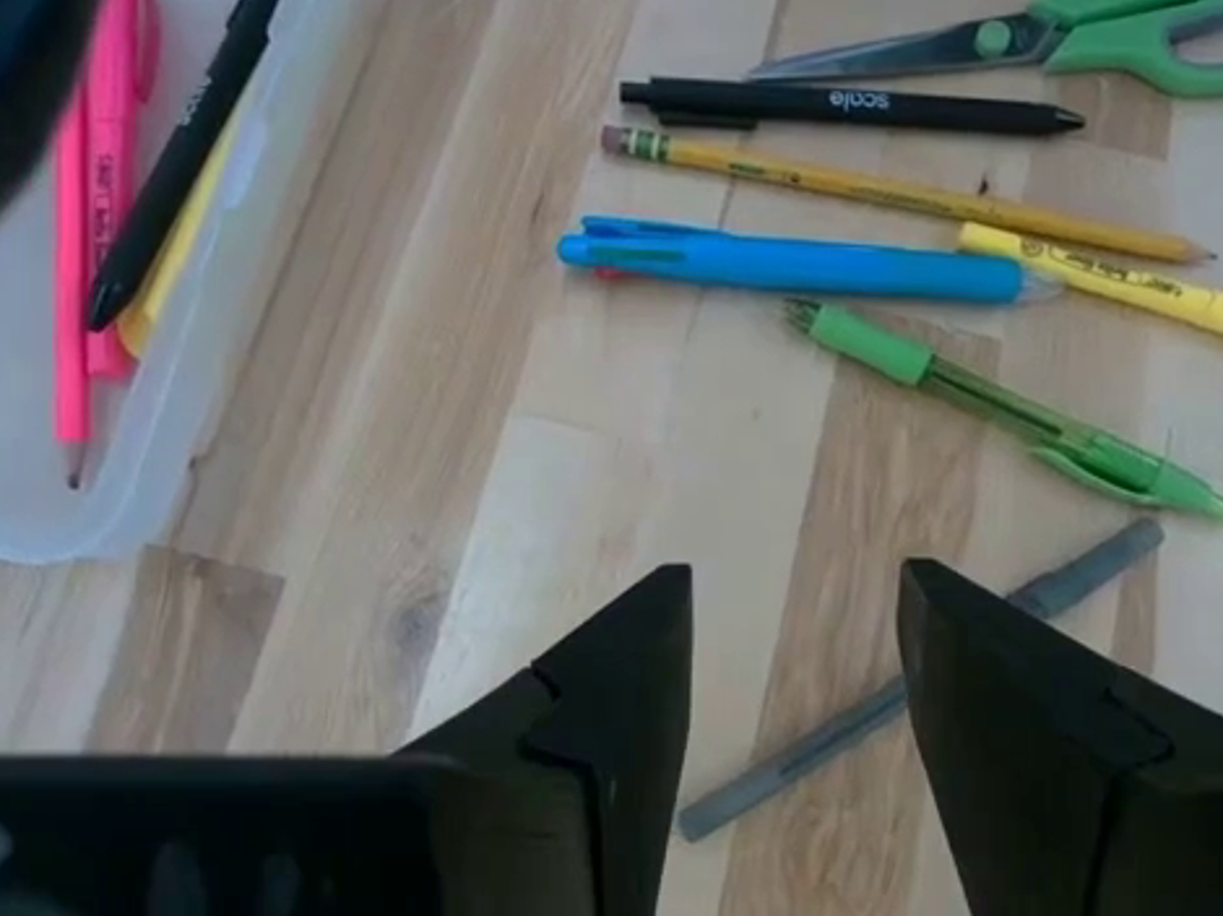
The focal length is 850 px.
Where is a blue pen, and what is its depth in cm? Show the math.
Location: (623, 248)
Edge pixels: (564, 241), (1056, 290)
Size in the image = √((1056 - 564)² + (290 - 241)²) = 494 px
True size ≈ 14.5 cm
Depth = focal length · true size / size in the image = 850 · 14.5 / 494 = 24.9 cm
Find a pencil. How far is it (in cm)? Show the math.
Location: (633, 144)
Edge pixels: (602, 137), (1210, 255)
Size in the image = √((1210 - 602)² + (255 - 137)²) = 619 px
True size ≈ 19.0 cm
Depth = focal length · true size / size in the image = 850 · 19.0 / 619 = 26.1 cm
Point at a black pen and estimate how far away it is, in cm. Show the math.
Location: (714, 105)
Edge pixels: (622, 100), (1080, 117)
Size in the image = √((1080 - 622)² + (117 - 100)²) = 458 px
True size ≈ 14.4 cm
Depth = focal length · true size / size in the image = 850 · 14.4 / 458 = 26.7 cm
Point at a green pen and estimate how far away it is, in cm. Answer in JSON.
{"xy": [1086, 451], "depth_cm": 23.6}
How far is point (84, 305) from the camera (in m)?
0.227
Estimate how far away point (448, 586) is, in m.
0.226
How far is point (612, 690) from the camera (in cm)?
7.0
